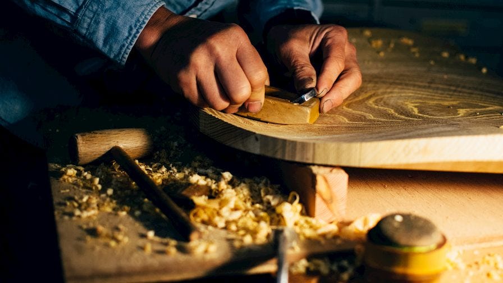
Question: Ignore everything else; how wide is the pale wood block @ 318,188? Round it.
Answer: ~5 centimeters

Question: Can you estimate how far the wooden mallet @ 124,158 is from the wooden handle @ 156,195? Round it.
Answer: ~10 centimeters

